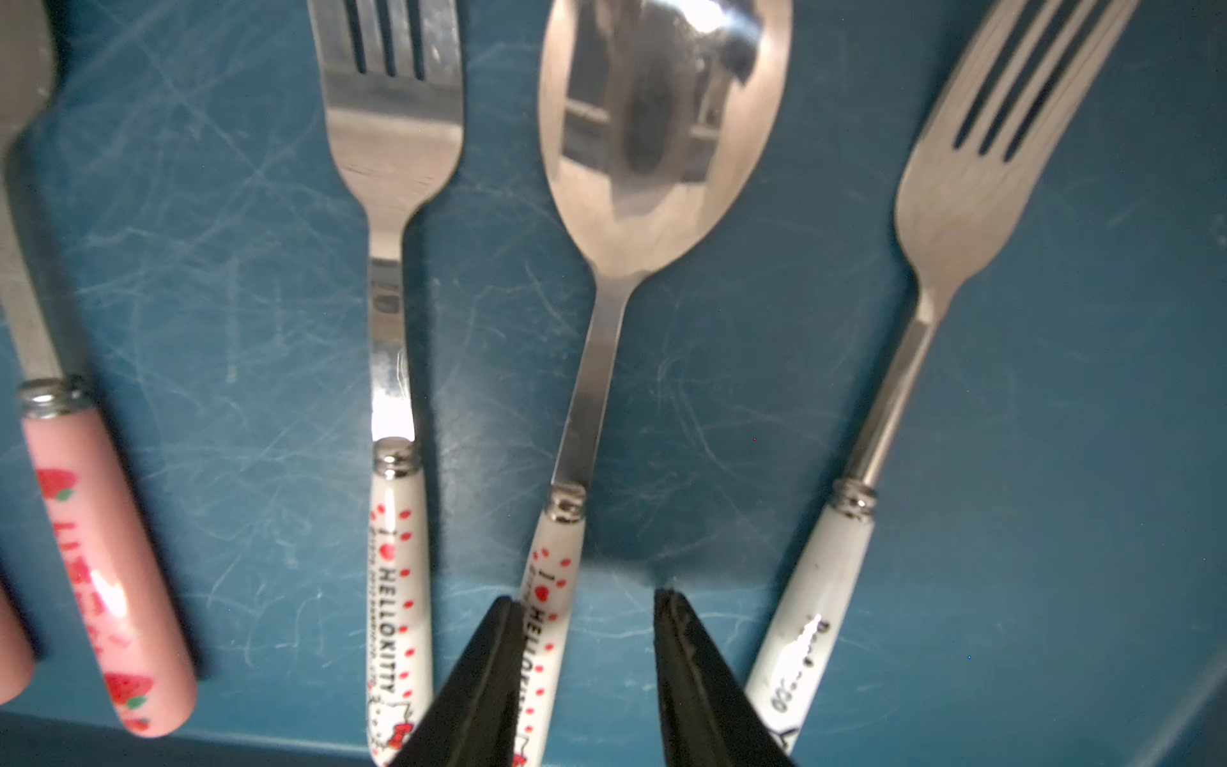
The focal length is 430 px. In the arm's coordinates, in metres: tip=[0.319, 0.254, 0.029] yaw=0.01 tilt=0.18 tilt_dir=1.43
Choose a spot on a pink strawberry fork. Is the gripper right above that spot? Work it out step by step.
Pink strawberry fork: pixel (121, 595)
Going straight down, the gripper lands at: (595, 577)
Error right in the image ≈ -0.109 m
Error up in the image ≈ 0.001 m
Image right, in the arm's axes = (cos(yaw), sin(yaw)) = (cos(0.01), sin(0.01)) = (1.000, 0.010)
Image up, in the arm's axes = (-sin(yaw), cos(yaw)) = (-0.010, 1.000)
Move = error right × image right + error up × image up = -0.109 × (1.000, 0.010) + 0.001 × (-0.010, 1.000) = (-0.109, 0.000) m
Goal = tip + move = (0.319, 0.254) + (-0.109, 0.000) = (0.210, 0.254) m
Distance to move = √((-0.109)² + 0.000²) = 0.109 m
Lined up (within 0.02 m)? 0.109 ≥ 0.02, so no
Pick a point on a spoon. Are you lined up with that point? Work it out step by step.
Spoon: pixel (662, 75)
Going straight down, the gripper lands at: (595, 577)
Error right in the image ≈ 0.011 m
Error up in the image ≈ 0.101 m
Image right, in the arm's axes = (cos(yaw), sin(yaw)) = (cos(0.01), sin(0.01)) = (1.000, 0.010)
Image up, in the arm's axes = (-sin(yaw), cos(yaw)) = (-0.010, 1.000)
Move = error right × image right + error up × image up = 0.011 × (1.000, 0.010) + 0.101 × (-0.010, 1.000) = (0.010, 0.101) m
Goal = tip + move = (0.319, 0.254) + (0.010, 0.101) = (0.329, 0.355) m
Distance to move = √(0.010² + 0.101²) = 0.101 m
Lined up (within 0.02 m)? 0.101 ≥ 0.02, so no
